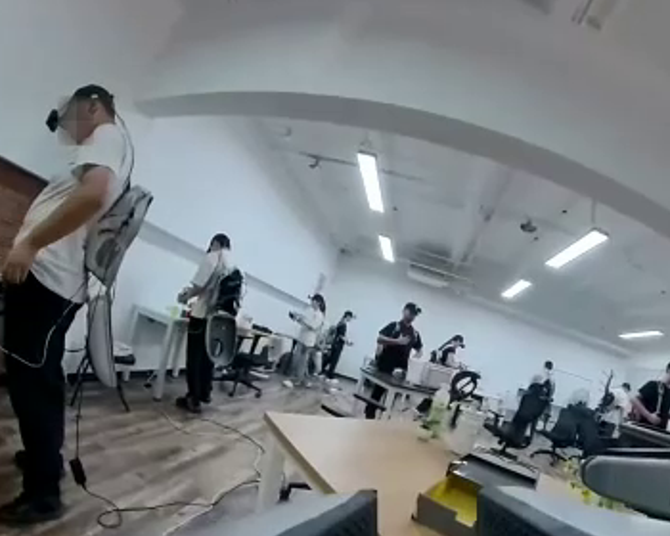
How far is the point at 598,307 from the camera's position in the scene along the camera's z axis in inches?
167.60

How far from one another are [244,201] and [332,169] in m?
1.282

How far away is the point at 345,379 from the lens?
554.1 centimetres

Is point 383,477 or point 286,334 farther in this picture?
point 286,334

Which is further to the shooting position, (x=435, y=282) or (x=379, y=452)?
(x=435, y=282)

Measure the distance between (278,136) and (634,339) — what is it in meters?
7.283

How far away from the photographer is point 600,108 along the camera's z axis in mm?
1172

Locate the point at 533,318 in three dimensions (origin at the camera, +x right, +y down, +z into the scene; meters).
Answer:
(3.829, 0.839, 4.749)

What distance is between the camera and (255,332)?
4.162 m

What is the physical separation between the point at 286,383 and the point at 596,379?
5.830 metres

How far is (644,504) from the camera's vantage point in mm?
63

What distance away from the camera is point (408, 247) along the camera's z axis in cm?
599.6

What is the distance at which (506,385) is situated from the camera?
14.654 ft

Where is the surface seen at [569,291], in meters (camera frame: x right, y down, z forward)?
(4.598, 0.229, 4.593)

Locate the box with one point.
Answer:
[460, 506]

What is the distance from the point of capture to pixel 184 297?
2591 millimetres

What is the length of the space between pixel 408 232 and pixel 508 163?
173.40 inches

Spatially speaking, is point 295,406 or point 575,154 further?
point 295,406
